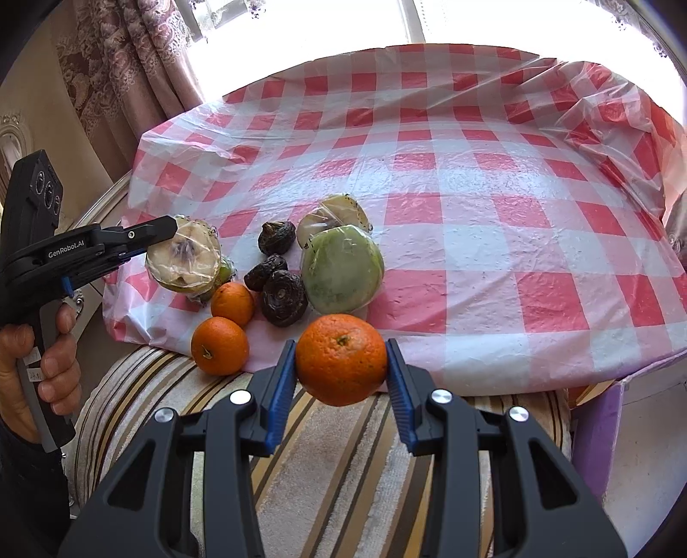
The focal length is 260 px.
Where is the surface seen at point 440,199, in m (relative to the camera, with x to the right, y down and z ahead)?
(0.102, -0.086, 0.253)

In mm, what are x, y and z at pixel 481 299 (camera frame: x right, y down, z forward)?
(99, 12, 170)

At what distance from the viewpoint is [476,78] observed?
38.1 cm

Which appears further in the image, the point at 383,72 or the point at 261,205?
the point at 383,72

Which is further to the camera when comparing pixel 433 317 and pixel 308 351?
pixel 433 317

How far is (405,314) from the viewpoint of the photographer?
180mm

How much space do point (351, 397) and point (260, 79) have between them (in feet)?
2.42

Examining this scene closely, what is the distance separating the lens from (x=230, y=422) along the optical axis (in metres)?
0.06

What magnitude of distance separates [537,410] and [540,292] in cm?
8.7

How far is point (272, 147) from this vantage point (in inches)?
19.17

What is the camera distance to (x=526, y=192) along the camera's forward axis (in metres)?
0.23

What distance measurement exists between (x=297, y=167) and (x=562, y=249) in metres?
0.38

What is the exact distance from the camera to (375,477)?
0.10 metres

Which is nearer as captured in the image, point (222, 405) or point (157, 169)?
point (222, 405)

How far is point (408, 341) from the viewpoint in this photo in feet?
0.55

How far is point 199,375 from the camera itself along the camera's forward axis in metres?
0.18

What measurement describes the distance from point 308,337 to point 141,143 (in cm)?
55.0

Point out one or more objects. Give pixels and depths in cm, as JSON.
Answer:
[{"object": "striped cushion", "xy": [365, 463], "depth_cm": 11.0}, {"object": "checked tablecloth", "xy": [493, 180], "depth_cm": 25.5}]
